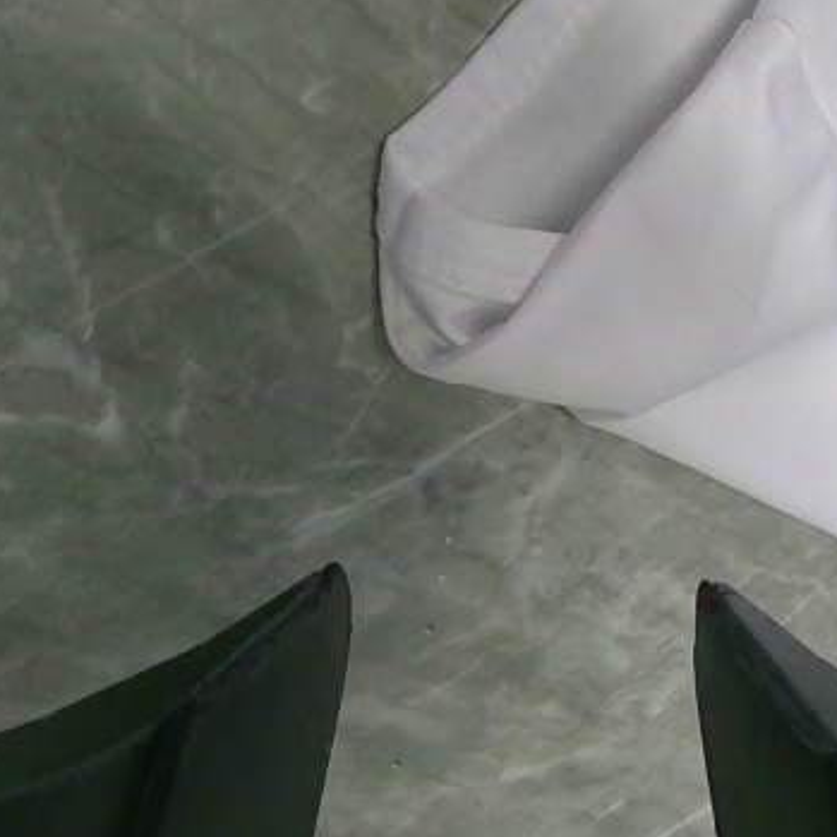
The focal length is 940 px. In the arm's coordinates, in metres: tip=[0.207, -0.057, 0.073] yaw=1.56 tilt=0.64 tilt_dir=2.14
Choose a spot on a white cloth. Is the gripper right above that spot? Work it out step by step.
White cloth: pixel (809, 217)
Going straight down, the gripper lands at: (364, 426)
Offset right in the picture ≈ 0.097 m
Offset up in the picture ≈ 0.037 m
Picture right, in the arm's axes = (cos(yaw), sin(yaw)) = (cos(1.56), sin(1.56)) = (0.011, 1.000)
Picture up, in the arm's axes = (-sin(yaw), cos(yaw)) = (-1.000, 0.011)
Move = offset right × picture right + offset up × picture up = 0.097 × (0.011, 1.000) + 0.037 × (-1.000, 0.011) = (-0.036, 0.097) m
Goal = tip + move = (0.207, -0.057) + (-0.036, 0.097) = (0.171, 0.040) m
Length of the move = √((-0.036)² + 0.097²) = 0.103 m
Lined up (within 0.02 m)? 0.103 ≥ 0.02, so no
